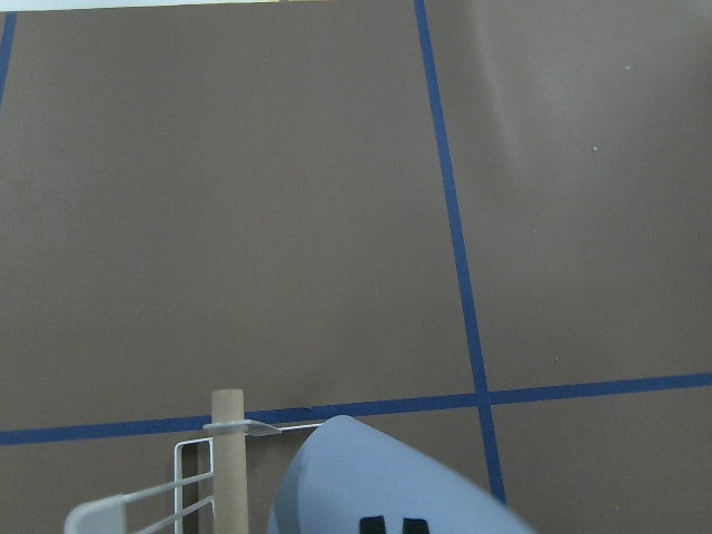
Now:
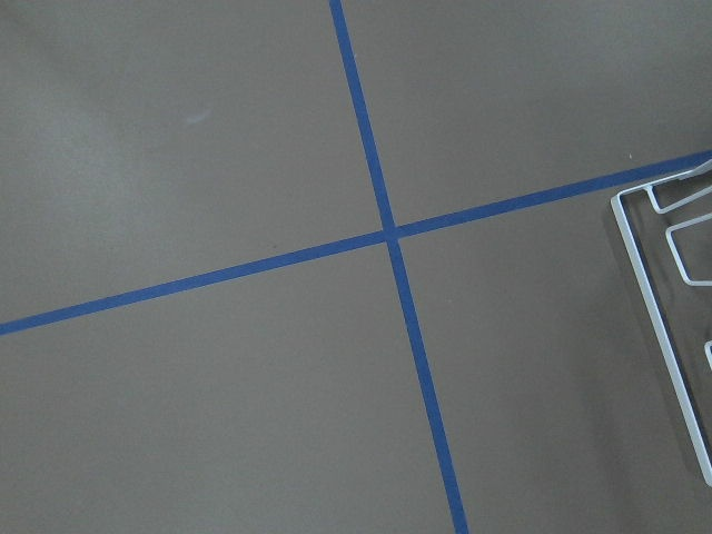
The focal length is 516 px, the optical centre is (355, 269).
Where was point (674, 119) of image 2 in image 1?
[270, 368]
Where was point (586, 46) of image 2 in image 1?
[208, 274]
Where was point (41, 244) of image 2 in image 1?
out of view
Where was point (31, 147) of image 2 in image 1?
out of view
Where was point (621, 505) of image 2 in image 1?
out of view
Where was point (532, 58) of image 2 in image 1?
[152, 276]
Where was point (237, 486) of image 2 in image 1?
out of view
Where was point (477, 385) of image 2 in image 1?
out of view
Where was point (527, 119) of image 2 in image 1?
[127, 339]
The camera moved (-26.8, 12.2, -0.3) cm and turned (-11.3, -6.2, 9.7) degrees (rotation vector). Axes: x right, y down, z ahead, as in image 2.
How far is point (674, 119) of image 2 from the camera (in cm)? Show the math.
Same point in image 1: (270, 368)
Lens distortion: small
Corrected for the turn = (270, 368) rotated by (11.3, 6.2, -9.7) degrees = (336, 273)
Shift in x = 336 - 674 = -338 px
Pixels from centre = 336 - 355 = -19 px
Depth = (focal length × move right - pixels from centre × move ahead) / shift = (516 × (-26.8) - (-19) × (-0.3)) / (-338) = (-13828.8 - 5.7) / (-338) = -13834.5 / (-338) = 40.9 cm
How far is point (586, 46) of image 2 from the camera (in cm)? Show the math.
Same point in image 1: (208, 274)
Lens distortion: small
Corrected for the turn = (208, 274) rotated by (11.3, 6.2, -9.7) degrees = (260, 193)
Shift in x = 260 - 586 = -326 px
Pixels from centre = 260 - 355 = -95 px
Depth = (focal length × move right - pixels from centre × move ahead) / shift = (516 × (-26.8) - (-95) × (-0.3)) / (-326) = (-13828.8 - 28.5) / (-326) = -13857.3 / (-326) = 42.5 cm
